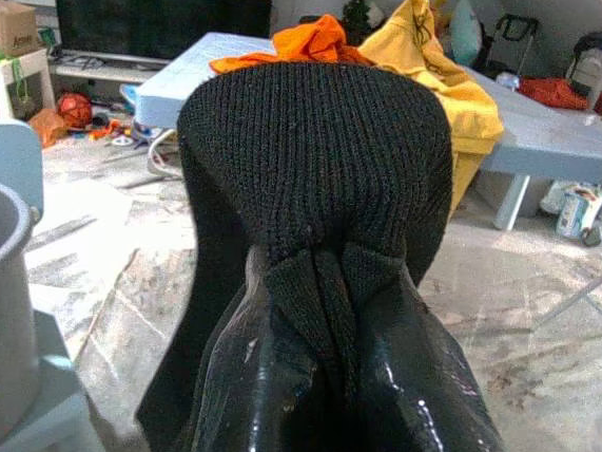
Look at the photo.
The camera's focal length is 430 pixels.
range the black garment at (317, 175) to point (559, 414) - 1.284 m
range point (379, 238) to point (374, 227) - 0.002 m
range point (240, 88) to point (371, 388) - 0.059 m
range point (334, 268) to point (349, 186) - 0.014 m
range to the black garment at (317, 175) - 0.073 m
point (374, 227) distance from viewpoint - 0.071 m
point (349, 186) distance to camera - 0.072 m
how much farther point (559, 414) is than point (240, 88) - 0.992 m
